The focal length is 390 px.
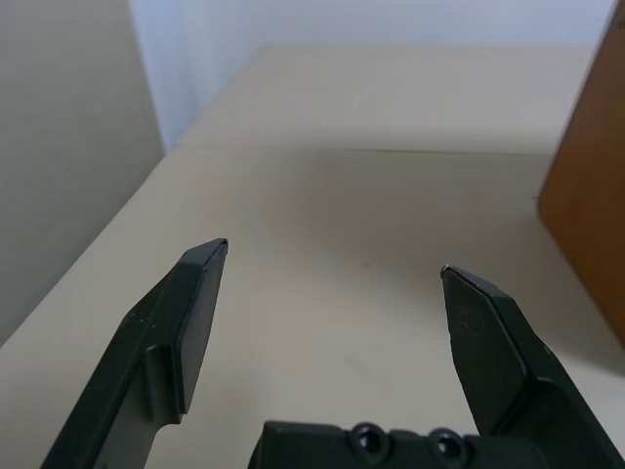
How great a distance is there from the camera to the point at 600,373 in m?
0.191

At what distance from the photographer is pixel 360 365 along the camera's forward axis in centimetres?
19.2

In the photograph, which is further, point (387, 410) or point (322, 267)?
point (322, 267)

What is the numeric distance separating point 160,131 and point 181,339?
0.683 metres

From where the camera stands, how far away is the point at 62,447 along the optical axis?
0.177 ft

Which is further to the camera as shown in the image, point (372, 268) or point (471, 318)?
point (372, 268)

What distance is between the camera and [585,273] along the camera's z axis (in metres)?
0.234

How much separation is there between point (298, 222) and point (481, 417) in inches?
8.68

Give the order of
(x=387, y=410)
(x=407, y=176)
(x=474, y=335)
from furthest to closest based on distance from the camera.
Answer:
1. (x=407, y=176)
2. (x=387, y=410)
3. (x=474, y=335)

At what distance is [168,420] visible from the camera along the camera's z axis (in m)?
0.075

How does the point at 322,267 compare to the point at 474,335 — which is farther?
the point at 322,267

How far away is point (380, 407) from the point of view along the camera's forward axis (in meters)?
0.177

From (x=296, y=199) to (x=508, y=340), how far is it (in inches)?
9.73

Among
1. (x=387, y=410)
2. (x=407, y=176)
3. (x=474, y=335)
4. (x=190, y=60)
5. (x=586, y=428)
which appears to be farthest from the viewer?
(x=190, y=60)

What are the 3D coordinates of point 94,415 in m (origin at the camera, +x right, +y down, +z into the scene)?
(-0.033, 0.027, 0.057)

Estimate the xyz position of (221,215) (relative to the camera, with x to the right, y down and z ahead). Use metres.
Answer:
(-0.071, -0.015, 0.297)

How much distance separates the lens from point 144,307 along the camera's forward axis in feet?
0.239

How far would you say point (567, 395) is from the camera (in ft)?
0.212

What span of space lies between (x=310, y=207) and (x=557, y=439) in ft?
0.809

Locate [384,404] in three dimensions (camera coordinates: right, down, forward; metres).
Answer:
(0.033, 0.079, 0.178)

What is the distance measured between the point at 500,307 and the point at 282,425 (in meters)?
0.051

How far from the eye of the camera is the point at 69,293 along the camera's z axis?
24.4cm
